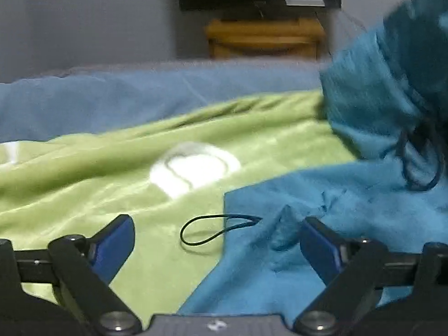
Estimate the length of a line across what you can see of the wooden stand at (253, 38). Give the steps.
Physical span ≈ 56.7 cm
Edge pixels: (206, 38), (326, 38)
Span in pixels = 326 - 206 = 120 px
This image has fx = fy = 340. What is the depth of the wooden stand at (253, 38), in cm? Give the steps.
Distance from the camera = focal length * physical span / span in pixels = 340 * 56.7 / 120 = 160.7 cm
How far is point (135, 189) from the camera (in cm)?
36.5
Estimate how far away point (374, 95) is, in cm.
41.7
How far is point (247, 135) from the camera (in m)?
0.456
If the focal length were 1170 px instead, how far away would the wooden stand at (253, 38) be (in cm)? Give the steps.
Distance from the camera = focal length * physical span / span in pixels = 1170 * 56.7 / 120 = 552.8 cm
